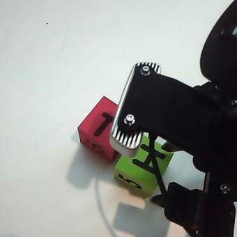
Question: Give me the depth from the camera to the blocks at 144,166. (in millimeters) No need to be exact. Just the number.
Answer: 343

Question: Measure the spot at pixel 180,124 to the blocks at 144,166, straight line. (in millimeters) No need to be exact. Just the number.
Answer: 129

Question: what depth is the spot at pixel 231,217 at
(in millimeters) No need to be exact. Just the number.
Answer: 234

